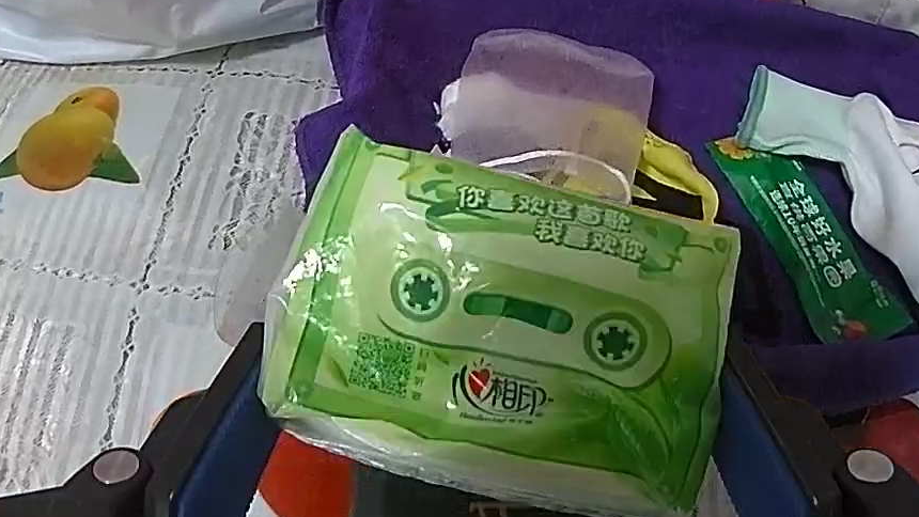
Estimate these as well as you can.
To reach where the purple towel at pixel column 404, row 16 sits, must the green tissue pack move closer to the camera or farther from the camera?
farther

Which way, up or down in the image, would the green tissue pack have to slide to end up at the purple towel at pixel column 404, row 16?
up

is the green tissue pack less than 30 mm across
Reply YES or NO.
NO

